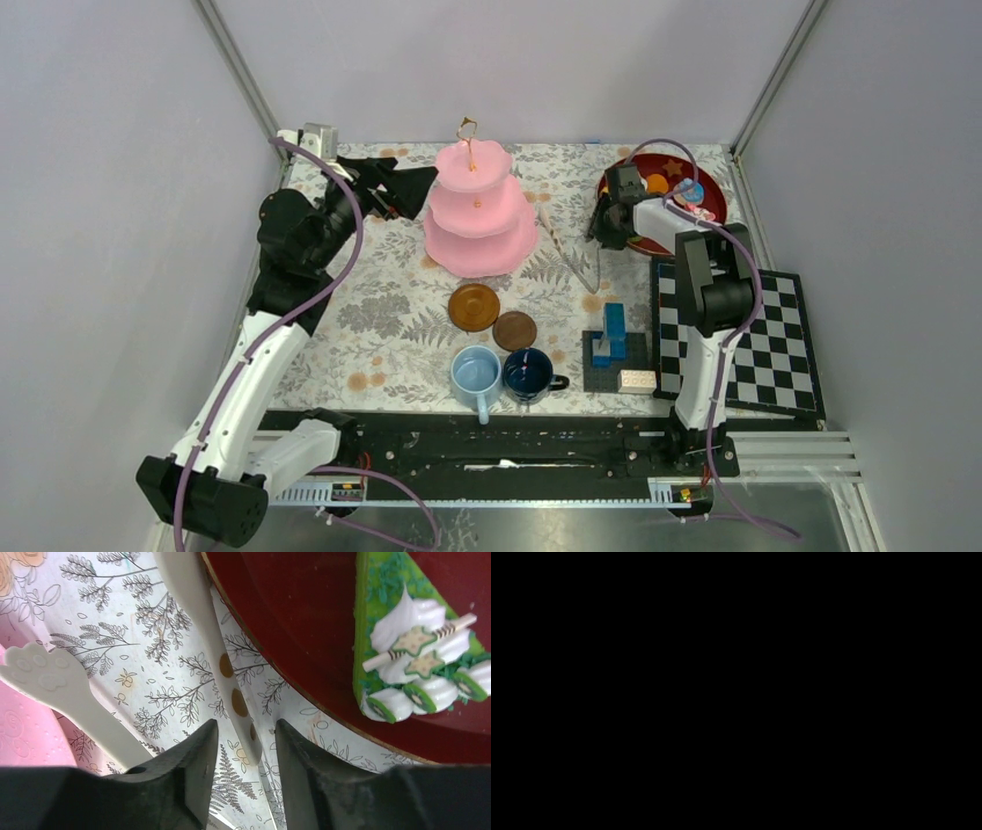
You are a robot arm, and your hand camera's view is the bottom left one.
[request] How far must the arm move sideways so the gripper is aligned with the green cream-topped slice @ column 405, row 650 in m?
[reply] About 0.053 meters to the right.
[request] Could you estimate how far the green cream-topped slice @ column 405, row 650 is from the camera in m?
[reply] The depth is 0.083 meters.
